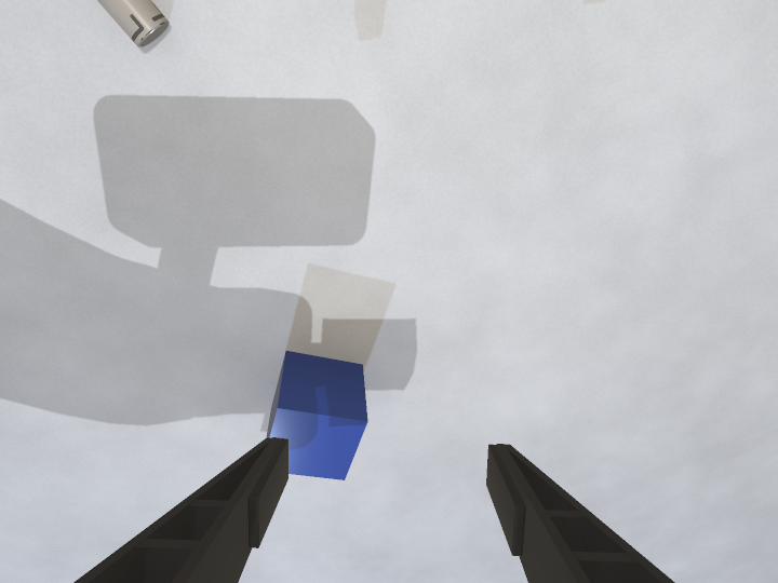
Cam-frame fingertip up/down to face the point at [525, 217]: up
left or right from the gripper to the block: left
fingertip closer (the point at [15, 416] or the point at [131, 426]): the point at [131, 426]
